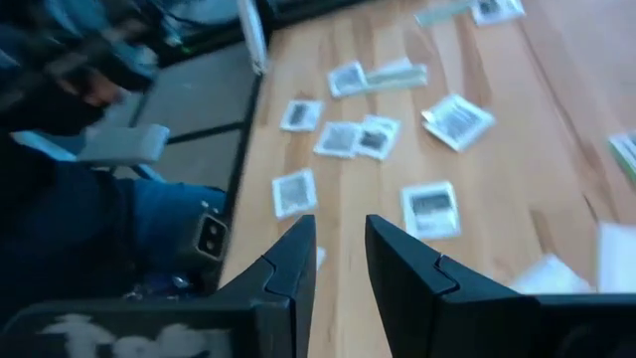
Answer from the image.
Q: How far away does point <504, 138> sit from the point where this was shot?
A: The distance from the camera to point <504, 138> comes out to 32.9 centimeters.
Q: Tell me the distance between point <348, 188> and point <538, 21>.
A: The estimated distance from point <538, 21> to point <348, 188> is 31.4 centimeters.
Q: Tell me how far into the scene point <621, 301> sits, measured from the camera.
A: In this image, the depth of point <621, 301> is roughly 3.6 centimeters.
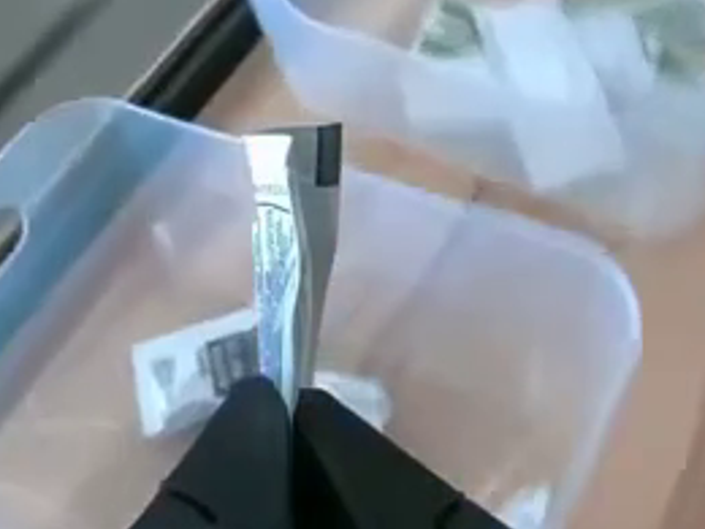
Q: How far away does point <641, 14> sit from the point where this was shot?
A: The distance from the camera to point <641, 14> comes out to 36.4 centimeters.
Q: Tell me the distance between point <77, 96> and point <291, 421>.
A: The estimated distance from point <291, 421> to point <77, 96> is 174.3 centimeters.
Q: Tell me how far into the scene point <42, 36> sits, measured from the camera.
A: In this image, the depth of point <42, 36> is roughly 183.8 centimeters.
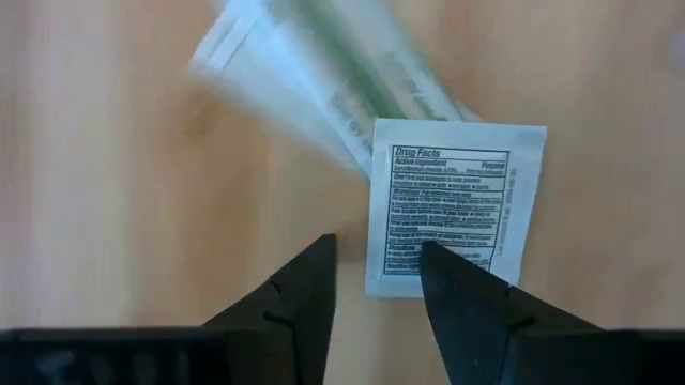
Q: How far away does point <168, 99> sit from the point where this was shot?
A: The distance from the camera to point <168, 99> comes out to 7.4 centimeters.
Q: Tell me the distance between point <387, 355> and point <168, 99>.
A: The estimated distance from point <168, 99> to point <387, 355> is 8.0 centimeters.
Q: Tell me how far into the scene point <416, 295> sits, measured from the camera.
A: In this image, the depth of point <416, 295> is roughly 8.6 centimeters.
